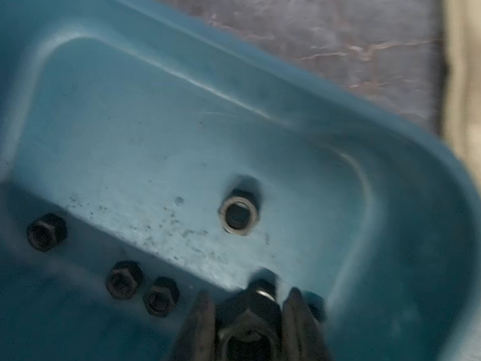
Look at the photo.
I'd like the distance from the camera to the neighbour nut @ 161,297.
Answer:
It's about 6.4 inches away.
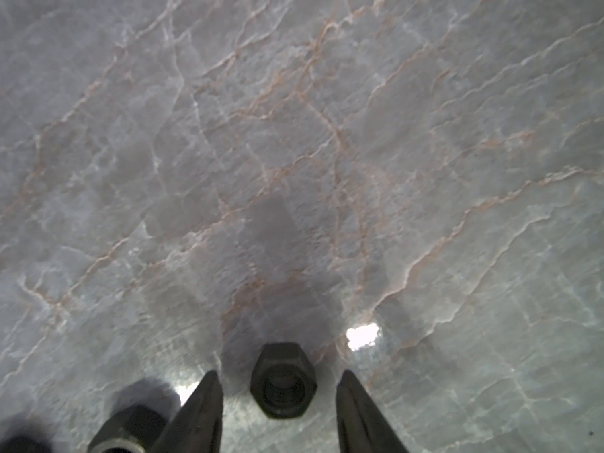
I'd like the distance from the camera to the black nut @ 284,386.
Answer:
It's about 3.7 inches away.
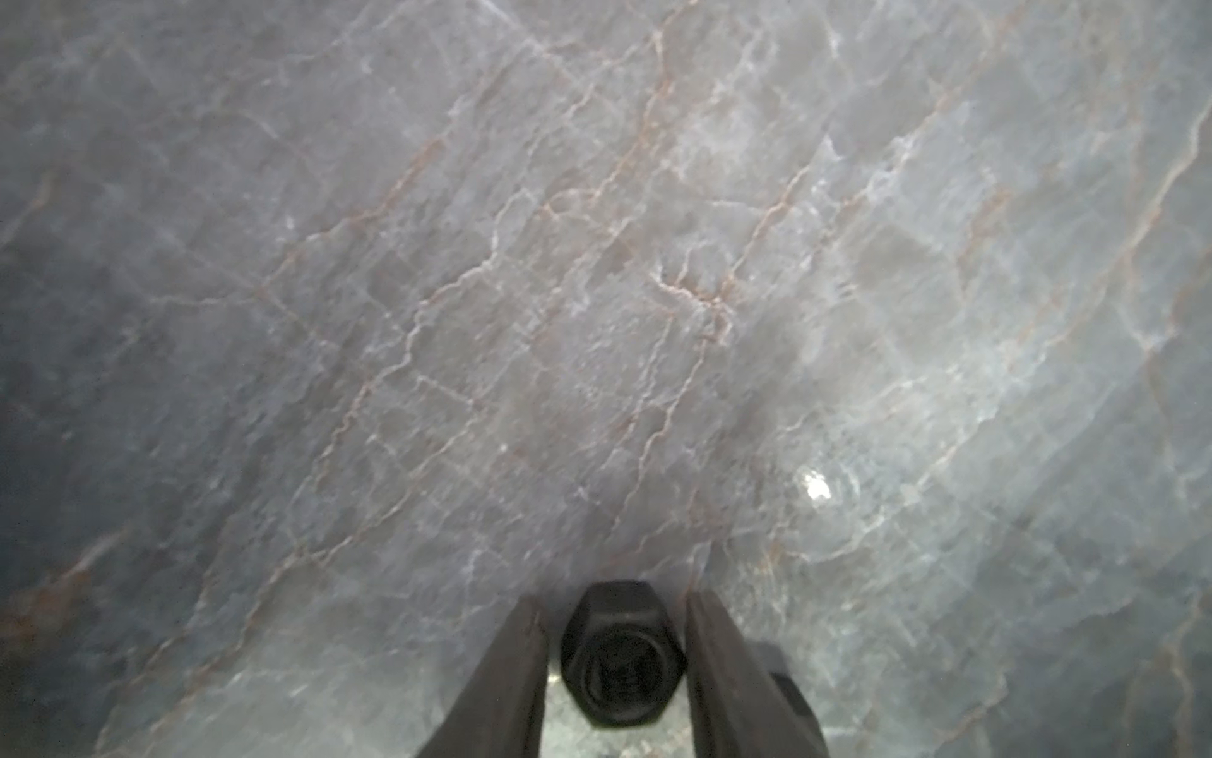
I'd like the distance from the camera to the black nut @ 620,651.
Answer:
It's about 3.6 inches away.
